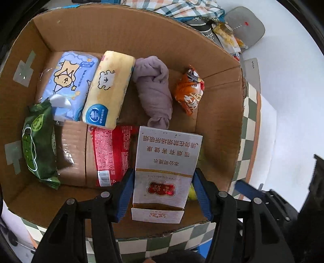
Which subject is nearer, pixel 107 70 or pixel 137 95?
pixel 107 70

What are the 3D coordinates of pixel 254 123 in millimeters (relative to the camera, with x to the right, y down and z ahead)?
(344, -53, 374)

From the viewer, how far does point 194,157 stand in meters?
0.106

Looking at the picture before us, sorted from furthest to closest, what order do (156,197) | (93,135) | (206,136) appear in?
(206,136), (93,135), (156,197)

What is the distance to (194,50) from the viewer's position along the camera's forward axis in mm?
143

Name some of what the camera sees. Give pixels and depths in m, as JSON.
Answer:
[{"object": "white cigarette carton", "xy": [167, 161], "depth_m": 0.104}, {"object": "open cardboard box", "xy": [220, 125], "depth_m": 0.189}]

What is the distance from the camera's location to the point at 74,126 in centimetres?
15.6

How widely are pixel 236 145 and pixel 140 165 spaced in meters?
0.140

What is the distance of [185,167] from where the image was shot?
0.106m

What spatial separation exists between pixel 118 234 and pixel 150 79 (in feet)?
0.647

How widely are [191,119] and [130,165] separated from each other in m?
0.143

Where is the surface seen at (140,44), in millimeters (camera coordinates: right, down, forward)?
(-33, -135, 141)

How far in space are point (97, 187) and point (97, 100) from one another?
0.479 ft

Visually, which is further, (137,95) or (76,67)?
(137,95)

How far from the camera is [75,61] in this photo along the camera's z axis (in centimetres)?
11.4

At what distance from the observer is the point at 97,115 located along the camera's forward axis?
121mm

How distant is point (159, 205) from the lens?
0.110 m

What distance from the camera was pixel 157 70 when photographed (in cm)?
14.6
